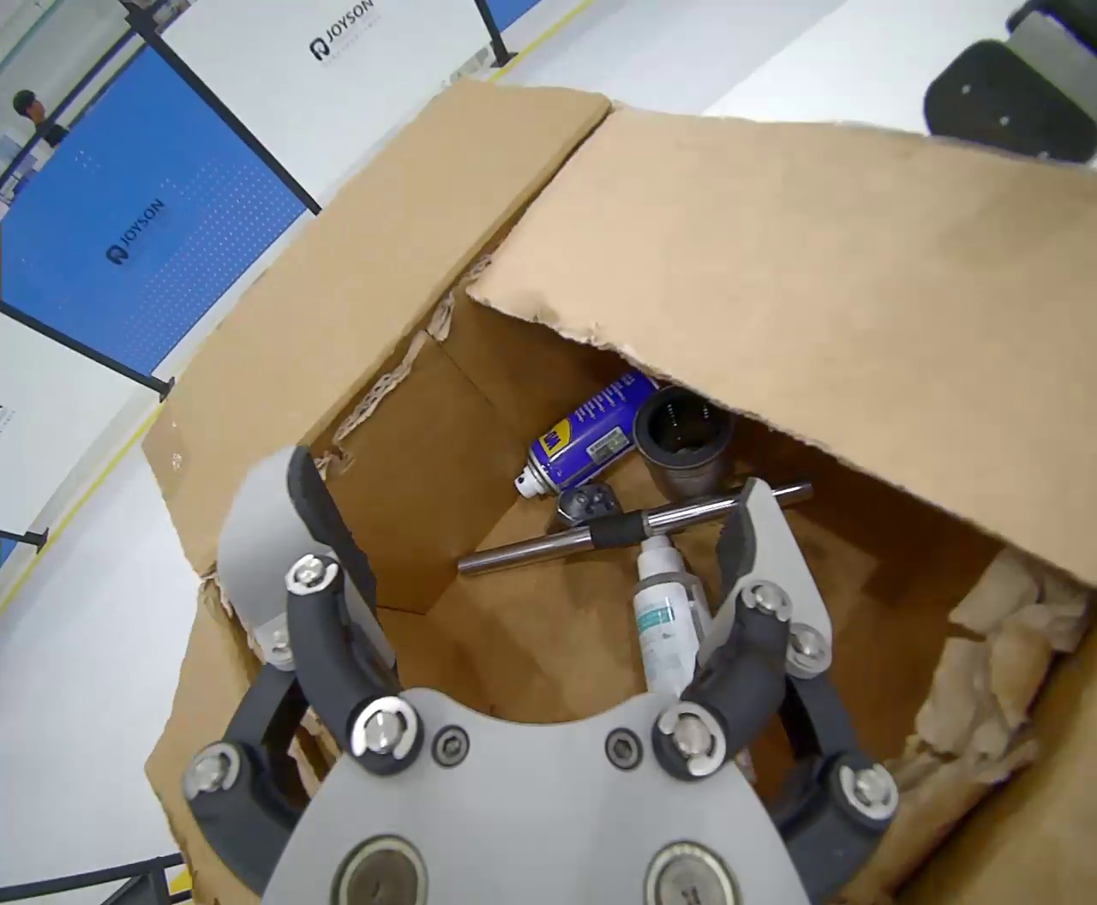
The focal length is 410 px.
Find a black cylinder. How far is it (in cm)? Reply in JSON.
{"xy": [686, 436], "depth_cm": 22.9}
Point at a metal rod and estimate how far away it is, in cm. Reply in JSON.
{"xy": [550, 549], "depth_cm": 26.7}
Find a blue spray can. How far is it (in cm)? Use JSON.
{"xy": [582, 436], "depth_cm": 26.4}
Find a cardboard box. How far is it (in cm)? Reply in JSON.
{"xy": [772, 255], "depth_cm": 14.0}
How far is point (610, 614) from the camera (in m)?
0.250
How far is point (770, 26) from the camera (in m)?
1.554
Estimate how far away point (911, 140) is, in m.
0.135
